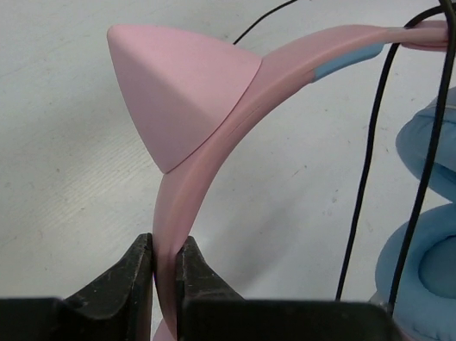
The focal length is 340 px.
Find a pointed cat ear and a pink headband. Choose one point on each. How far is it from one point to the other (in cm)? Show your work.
Pointed cat ear: pixel (182, 79), depth ≈ 10.2 cm
Pink headband: pixel (197, 90), depth ≈ 10.1 cm
Offset across the image ≈ 0.6 cm
Depth offset = 10.2 − 10.1 = 0.1 cm
Straight-line distance = √(offset across the image² + depth offset²) = √(0.6² + 0.1²) = 0.6 cm
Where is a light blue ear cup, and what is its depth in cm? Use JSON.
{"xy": [429, 301], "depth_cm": 16.1}
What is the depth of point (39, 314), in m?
0.04
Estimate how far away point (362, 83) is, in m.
0.40
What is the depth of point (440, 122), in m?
0.13
